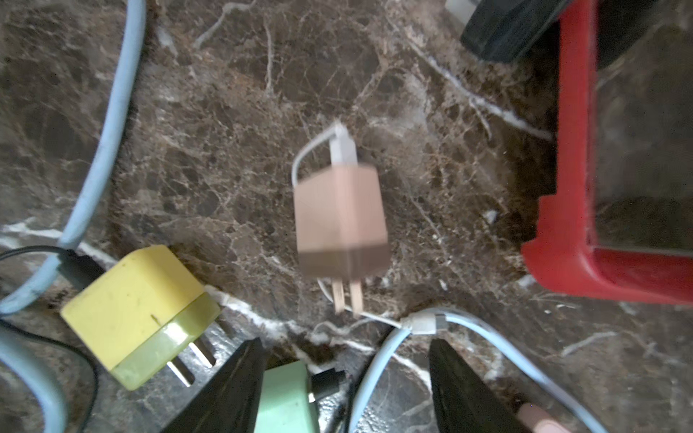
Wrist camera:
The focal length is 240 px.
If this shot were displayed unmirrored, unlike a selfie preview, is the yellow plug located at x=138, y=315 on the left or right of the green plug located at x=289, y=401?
Left

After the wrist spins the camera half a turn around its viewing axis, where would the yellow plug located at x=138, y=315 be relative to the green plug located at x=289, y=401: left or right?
Right

